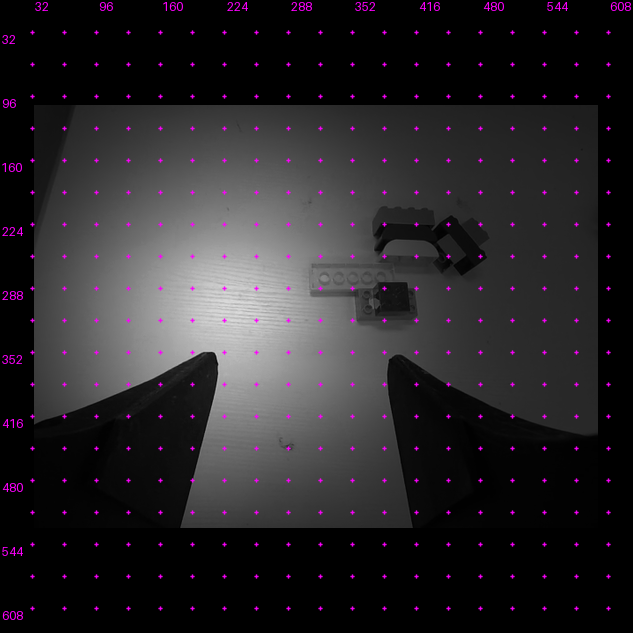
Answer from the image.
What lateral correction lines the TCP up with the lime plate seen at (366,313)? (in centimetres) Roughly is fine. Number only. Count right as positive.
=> 6
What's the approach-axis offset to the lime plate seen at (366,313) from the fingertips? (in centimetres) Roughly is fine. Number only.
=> 15
